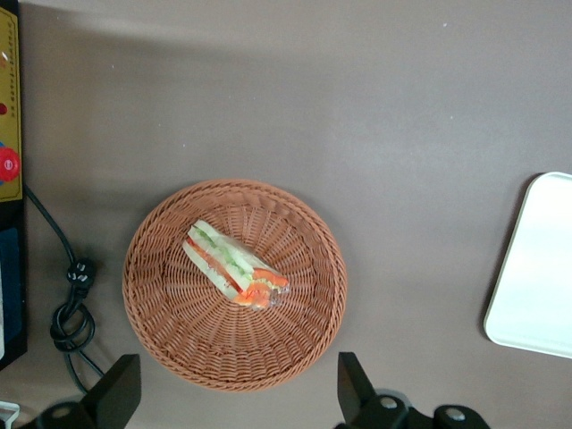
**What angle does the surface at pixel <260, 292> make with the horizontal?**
62 deg

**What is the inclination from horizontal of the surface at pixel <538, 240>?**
0 deg

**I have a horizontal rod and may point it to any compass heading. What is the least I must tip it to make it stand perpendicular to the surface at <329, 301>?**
27 deg

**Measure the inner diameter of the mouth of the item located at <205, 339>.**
27.2 centimetres

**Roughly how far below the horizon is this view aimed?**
82 deg

